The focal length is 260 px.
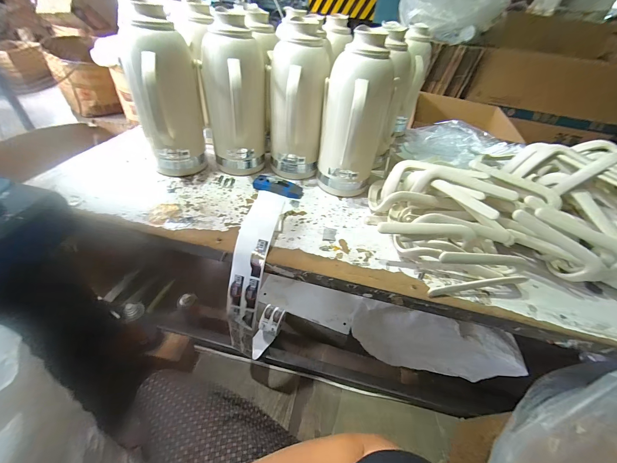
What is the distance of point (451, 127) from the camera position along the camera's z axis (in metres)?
1.112

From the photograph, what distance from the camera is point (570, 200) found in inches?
22.35

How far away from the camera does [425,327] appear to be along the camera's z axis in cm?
77.5

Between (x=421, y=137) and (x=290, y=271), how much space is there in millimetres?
877

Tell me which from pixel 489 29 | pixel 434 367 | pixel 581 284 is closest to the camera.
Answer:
pixel 581 284

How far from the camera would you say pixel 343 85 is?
0.618 meters

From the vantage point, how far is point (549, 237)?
0.529 m

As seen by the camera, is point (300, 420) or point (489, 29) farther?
point (489, 29)

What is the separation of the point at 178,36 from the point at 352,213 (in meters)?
0.577

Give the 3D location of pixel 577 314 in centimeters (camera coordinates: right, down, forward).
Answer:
(53.6, 16.5, 52.0)

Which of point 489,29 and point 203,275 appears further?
point 489,29

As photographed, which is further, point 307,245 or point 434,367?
point 434,367

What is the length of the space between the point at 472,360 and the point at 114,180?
1.099 metres

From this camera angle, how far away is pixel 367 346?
78.9 cm

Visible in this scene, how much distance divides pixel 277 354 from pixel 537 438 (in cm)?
65.9

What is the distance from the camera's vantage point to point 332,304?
1.034 m

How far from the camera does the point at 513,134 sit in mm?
1183

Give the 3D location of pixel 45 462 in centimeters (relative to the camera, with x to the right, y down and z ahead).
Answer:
(-40.7, 35.8, 40.4)

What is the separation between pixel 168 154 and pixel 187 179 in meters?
0.080

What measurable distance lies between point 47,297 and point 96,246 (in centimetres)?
19.6

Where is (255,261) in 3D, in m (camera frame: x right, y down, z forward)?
(-0.115, 0.064, 0.564)

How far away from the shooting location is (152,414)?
1.397 ft

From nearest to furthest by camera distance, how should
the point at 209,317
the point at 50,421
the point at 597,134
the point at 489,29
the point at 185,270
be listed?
the point at 50,421 → the point at 209,317 → the point at 185,270 → the point at 489,29 → the point at 597,134
